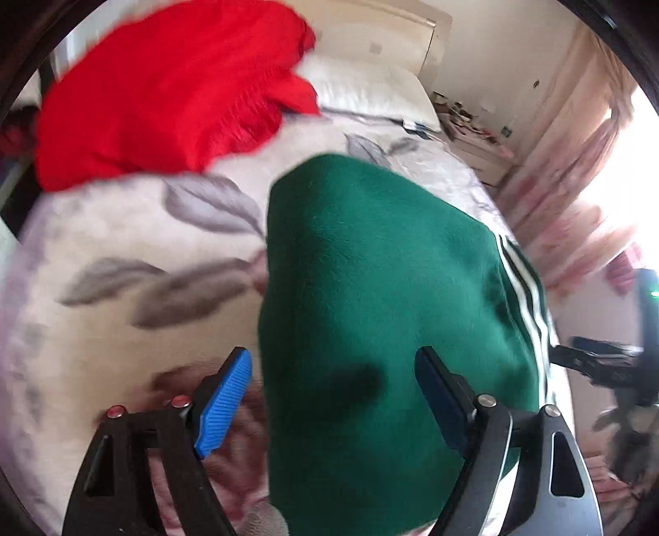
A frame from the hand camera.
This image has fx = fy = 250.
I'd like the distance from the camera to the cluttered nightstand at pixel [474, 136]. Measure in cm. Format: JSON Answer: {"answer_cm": 105.3}
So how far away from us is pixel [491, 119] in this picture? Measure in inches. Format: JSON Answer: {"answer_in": 44.0}
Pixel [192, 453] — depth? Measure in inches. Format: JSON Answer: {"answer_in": 1.8}
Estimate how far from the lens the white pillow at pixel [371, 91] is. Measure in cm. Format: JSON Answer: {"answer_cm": 81.5}
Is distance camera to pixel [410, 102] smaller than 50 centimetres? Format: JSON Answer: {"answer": false}
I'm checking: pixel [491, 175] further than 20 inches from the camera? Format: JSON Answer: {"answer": true}
